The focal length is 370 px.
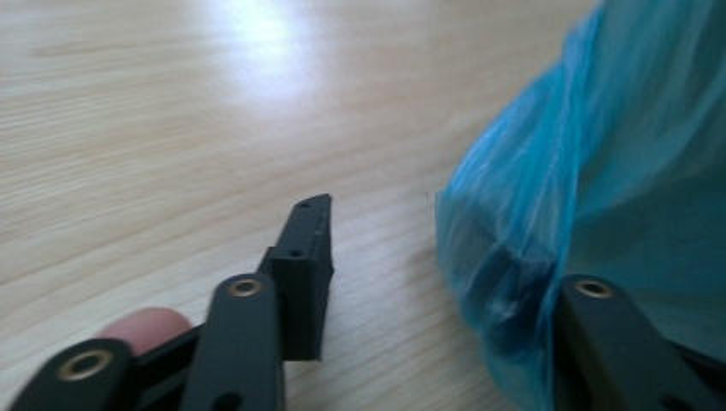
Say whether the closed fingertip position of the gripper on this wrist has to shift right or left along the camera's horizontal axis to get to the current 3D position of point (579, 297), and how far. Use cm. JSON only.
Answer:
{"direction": "right", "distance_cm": 2.9}

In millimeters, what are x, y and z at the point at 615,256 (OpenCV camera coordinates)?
(75, 15, 109)

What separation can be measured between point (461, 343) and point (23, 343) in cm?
12.2

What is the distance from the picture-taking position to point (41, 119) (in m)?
0.14

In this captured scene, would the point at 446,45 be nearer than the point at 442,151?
No

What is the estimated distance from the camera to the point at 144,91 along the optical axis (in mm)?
153

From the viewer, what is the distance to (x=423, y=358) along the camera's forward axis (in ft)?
0.36

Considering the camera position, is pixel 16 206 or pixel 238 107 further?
pixel 238 107

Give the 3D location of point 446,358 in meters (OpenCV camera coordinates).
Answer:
(0.025, 0.045, 0.110)

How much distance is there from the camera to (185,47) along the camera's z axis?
17.1 cm

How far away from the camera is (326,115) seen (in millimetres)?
157

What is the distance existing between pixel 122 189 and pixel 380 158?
9.3 centimetres

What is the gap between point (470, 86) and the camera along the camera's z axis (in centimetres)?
17.8

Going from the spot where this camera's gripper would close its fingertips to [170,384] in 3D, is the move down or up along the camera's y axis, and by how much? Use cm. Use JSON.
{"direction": "down", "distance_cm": 2.2}

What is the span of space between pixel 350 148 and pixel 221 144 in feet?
0.16

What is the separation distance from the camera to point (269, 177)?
137mm

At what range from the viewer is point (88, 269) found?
11.2cm

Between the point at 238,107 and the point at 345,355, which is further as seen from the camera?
the point at 238,107

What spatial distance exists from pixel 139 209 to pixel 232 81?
70 mm

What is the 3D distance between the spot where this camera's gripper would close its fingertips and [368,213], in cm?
2.2

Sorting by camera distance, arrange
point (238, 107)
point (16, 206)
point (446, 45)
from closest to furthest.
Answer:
point (16, 206), point (238, 107), point (446, 45)

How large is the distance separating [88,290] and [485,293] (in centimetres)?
11.1

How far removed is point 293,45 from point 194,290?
0.412 feet

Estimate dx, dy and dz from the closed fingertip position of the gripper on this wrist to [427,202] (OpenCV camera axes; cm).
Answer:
(1.4, -0.9, 2.5)

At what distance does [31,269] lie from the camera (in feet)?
0.36

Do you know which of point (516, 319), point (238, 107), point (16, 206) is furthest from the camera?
point (238, 107)

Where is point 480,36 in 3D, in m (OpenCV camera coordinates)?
(0.064, -0.093, 0.203)
